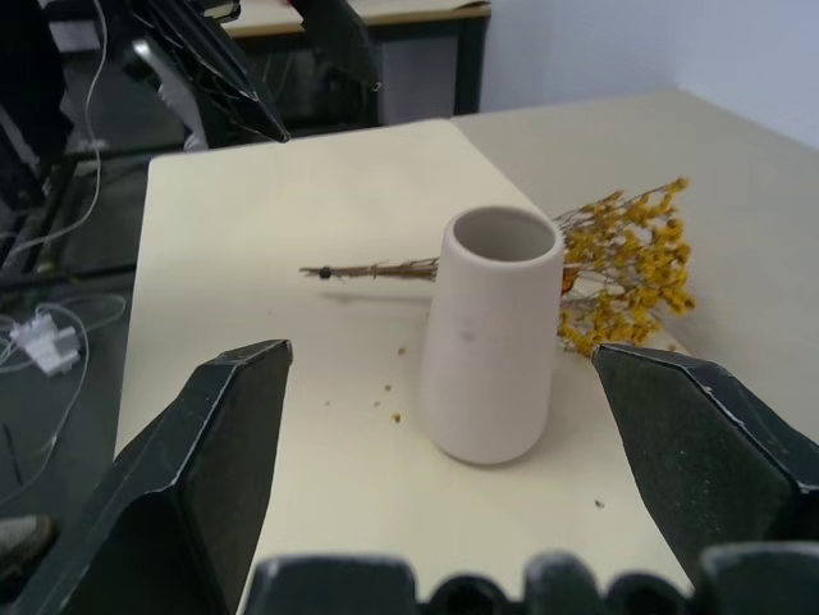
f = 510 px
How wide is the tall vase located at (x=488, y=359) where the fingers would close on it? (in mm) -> 68 mm
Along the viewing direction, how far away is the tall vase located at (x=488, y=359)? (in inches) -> 10.2 in
